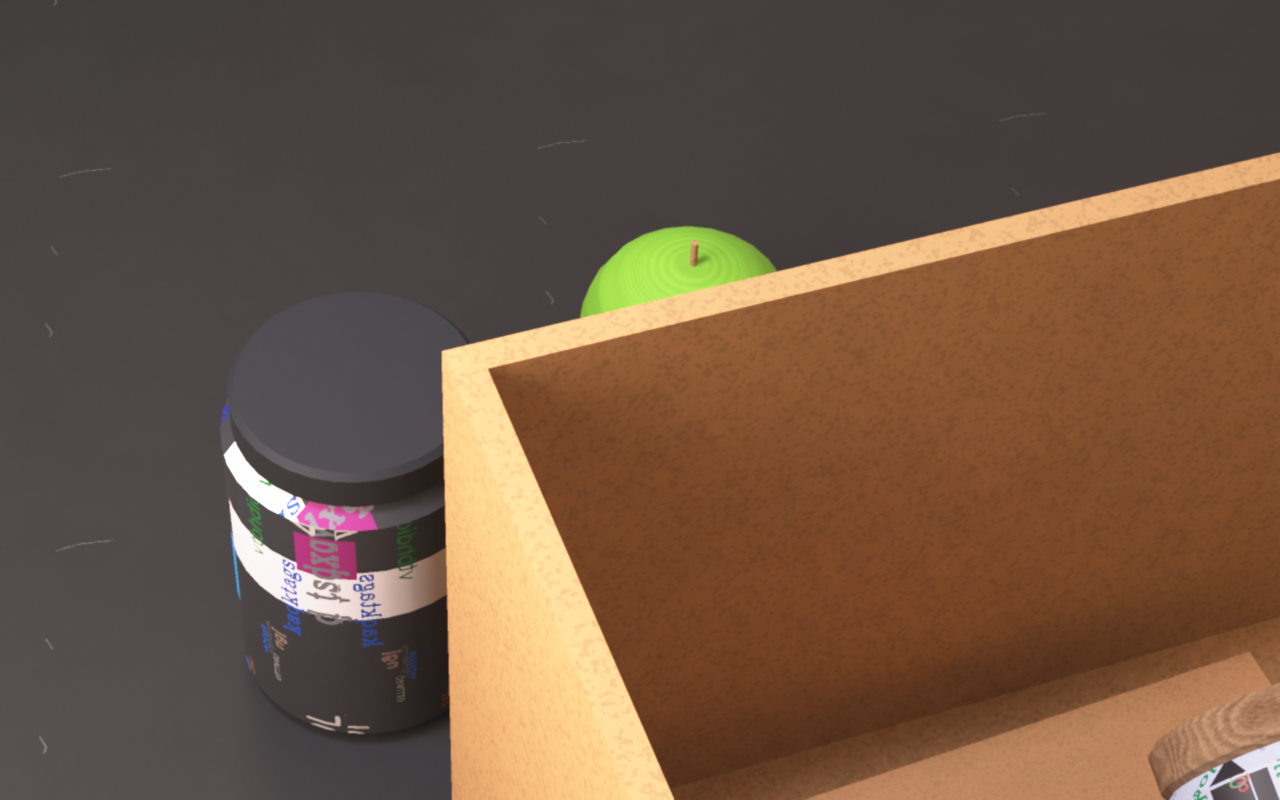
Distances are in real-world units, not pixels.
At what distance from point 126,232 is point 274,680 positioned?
227 millimetres

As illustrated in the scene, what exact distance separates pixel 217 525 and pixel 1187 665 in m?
0.326

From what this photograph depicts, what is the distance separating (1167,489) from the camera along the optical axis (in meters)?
0.891

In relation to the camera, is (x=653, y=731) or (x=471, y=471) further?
(x=653, y=731)

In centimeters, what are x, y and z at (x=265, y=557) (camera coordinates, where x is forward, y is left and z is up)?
(87.3, 11.2, -4.7)

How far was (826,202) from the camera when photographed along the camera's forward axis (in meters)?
1.098

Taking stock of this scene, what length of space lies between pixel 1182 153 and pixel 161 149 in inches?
15.34

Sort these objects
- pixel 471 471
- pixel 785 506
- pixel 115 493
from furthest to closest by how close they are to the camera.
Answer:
pixel 115 493
pixel 785 506
pixel 471 471

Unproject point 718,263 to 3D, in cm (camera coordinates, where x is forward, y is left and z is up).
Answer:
(97.9, -2.6, 4.6)

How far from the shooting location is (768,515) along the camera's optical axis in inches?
32.65

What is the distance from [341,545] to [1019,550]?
0.205 m

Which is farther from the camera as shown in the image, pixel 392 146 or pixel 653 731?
pixel 392 146

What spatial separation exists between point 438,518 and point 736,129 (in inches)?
12.39

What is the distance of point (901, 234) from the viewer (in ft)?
3.572

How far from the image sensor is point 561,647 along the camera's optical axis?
2.261 ft

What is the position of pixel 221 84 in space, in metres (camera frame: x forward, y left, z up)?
(1.130, 0.162, 0.122)

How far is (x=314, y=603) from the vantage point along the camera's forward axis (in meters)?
0.876

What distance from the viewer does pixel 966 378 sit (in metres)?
0.814

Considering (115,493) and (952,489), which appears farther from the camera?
(115,493)

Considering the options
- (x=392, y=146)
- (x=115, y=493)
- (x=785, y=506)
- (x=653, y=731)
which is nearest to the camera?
(x=785, y=506)

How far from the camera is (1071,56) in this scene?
115.8 centimetres

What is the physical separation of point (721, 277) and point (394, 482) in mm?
179

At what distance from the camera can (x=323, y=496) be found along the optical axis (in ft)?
2.764
